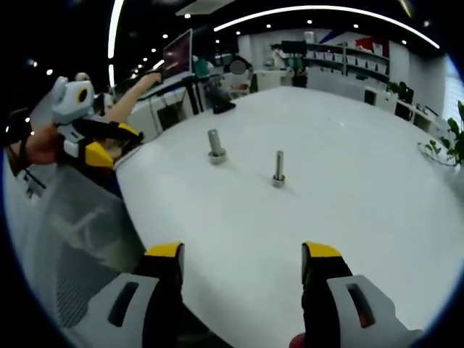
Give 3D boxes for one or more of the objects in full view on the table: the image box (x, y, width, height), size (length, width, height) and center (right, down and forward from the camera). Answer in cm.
1. metal bolt: [273, 151, 12, 37], [1.7, 1.1, 5.9], [6.9, -0.3, 21.9] cm

